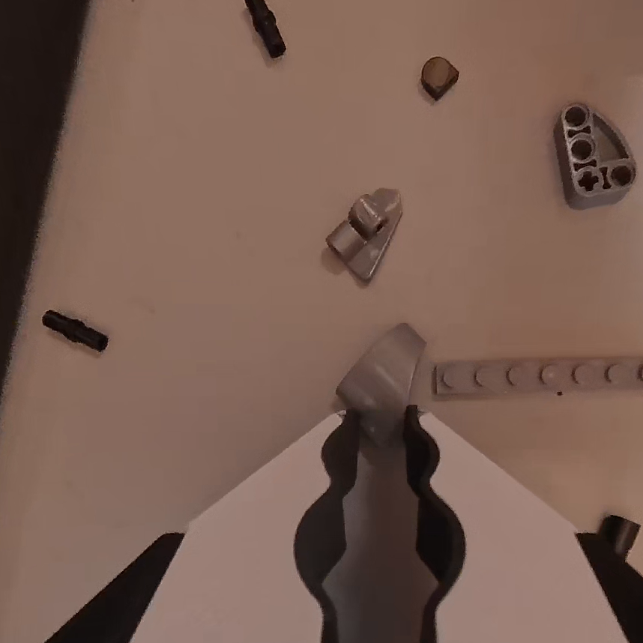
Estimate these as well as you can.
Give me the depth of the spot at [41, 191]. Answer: 18.1cm
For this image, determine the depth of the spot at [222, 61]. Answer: 18.4cm
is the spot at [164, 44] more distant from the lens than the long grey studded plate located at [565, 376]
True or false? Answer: true
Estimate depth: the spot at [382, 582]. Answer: 14.4cm
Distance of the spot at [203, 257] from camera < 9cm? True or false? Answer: false
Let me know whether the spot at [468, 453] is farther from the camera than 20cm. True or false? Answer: false
